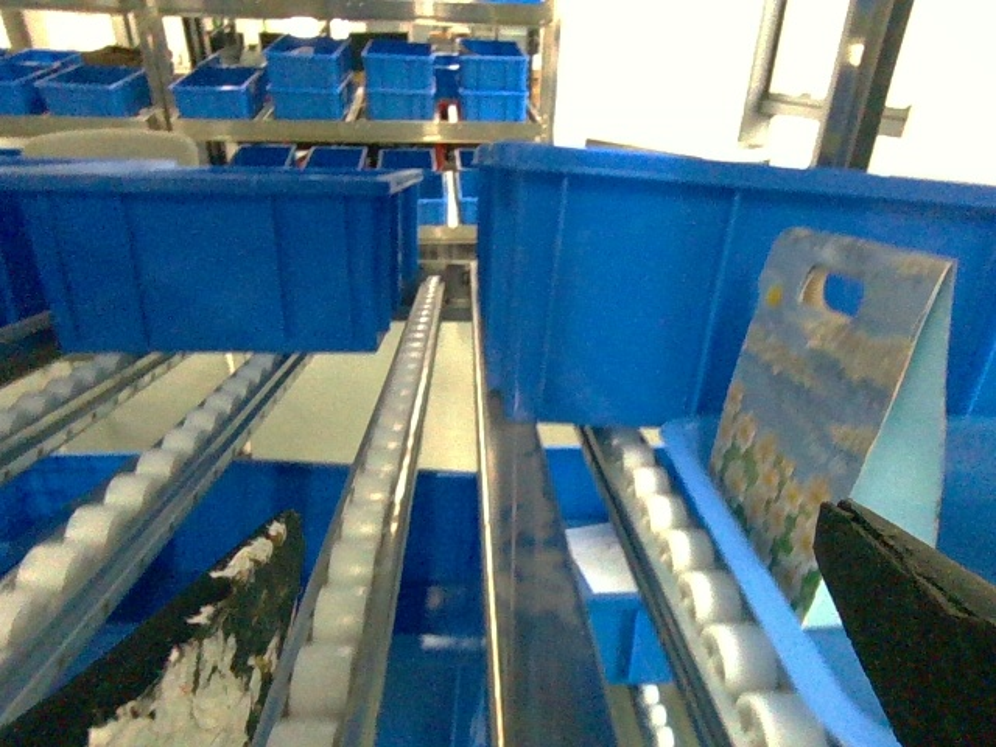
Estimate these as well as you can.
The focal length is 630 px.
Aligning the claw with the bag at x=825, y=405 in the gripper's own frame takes 12.5 cm to the right and 7.4 cm down.
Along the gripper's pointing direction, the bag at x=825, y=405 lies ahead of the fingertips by 15.2 cm.
